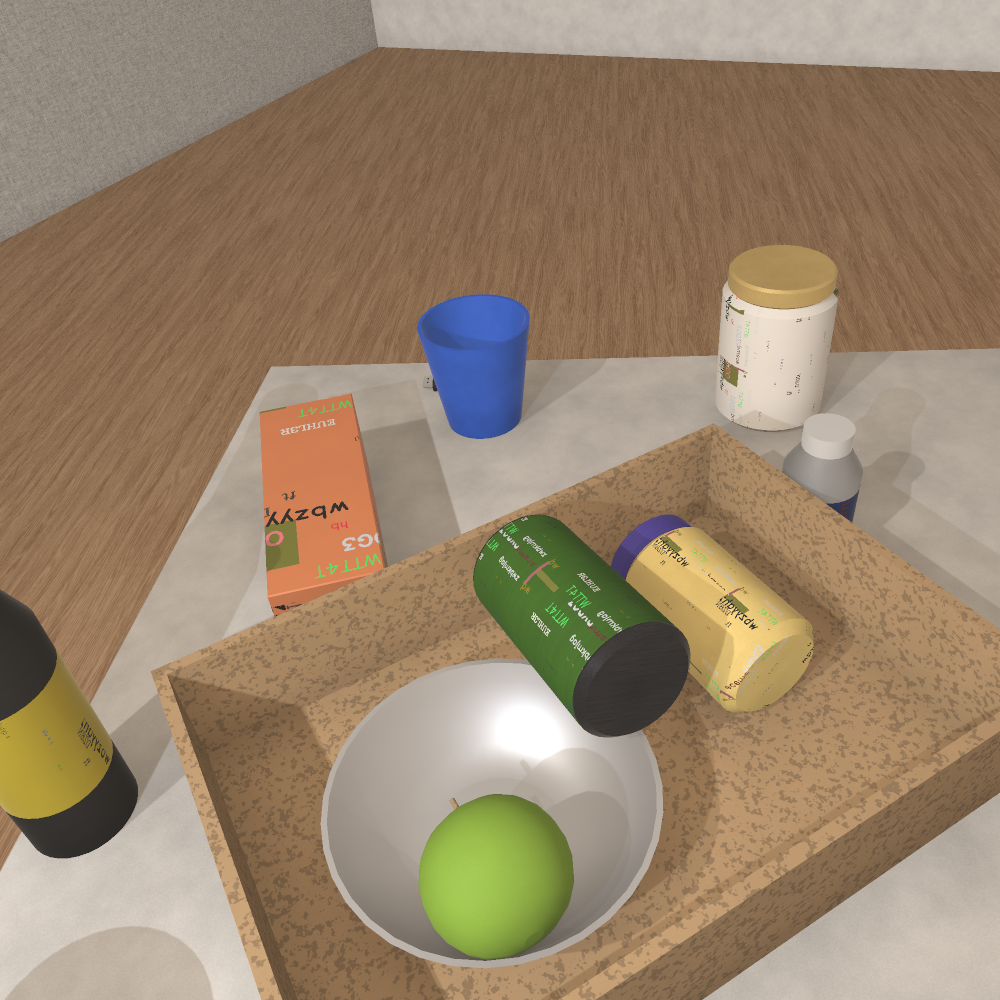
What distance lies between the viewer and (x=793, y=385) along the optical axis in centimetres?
68.5

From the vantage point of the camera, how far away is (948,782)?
41.6cm

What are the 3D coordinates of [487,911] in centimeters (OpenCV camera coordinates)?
(-0.5, 16.6, 36.8)

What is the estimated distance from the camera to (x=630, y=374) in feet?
2.63

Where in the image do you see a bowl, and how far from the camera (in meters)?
(469,758), 0.503 meters

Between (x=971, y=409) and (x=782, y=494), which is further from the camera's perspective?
(x=971, y=409)

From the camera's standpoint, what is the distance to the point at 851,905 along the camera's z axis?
1.423 feet

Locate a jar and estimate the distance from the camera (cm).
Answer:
(718, 613), 49.4 cm

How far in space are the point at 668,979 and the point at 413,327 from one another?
1.95 meters

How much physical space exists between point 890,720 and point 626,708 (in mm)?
173

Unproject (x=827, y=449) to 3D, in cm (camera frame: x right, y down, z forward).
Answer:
(19.7, -3.0, 54.7)

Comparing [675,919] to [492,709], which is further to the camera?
[492,709]

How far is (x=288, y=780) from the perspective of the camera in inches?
20.13

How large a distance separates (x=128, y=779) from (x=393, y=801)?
0.15m

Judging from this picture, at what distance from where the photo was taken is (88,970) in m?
0.44

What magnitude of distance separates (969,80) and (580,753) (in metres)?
3.52

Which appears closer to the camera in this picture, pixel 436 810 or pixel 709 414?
pixel 436 810

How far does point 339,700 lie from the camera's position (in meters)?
0.55

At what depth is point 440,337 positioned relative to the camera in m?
0.75
